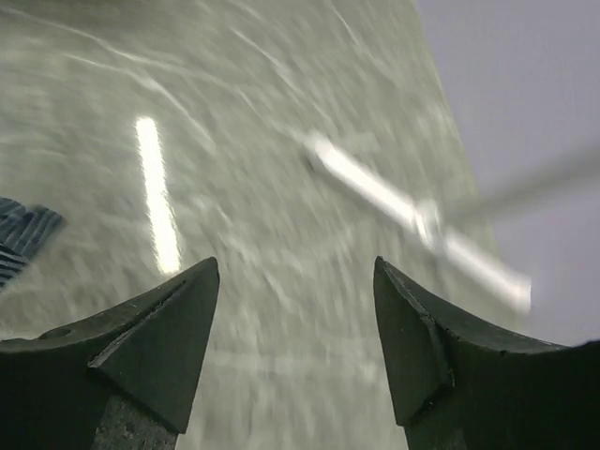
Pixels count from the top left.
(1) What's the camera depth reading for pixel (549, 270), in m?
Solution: 0.49
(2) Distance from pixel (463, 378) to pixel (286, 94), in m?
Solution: 0.43
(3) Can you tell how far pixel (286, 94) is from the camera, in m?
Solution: 0.45
